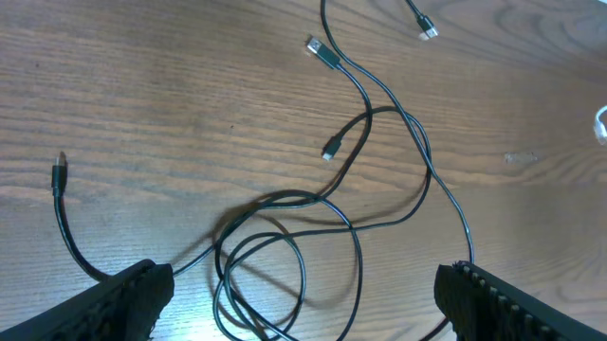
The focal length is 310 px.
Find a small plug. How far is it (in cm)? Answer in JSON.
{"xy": [334, 143], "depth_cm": 35.4}
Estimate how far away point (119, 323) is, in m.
0.070
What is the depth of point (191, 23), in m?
0.296
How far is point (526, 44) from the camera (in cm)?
50.2
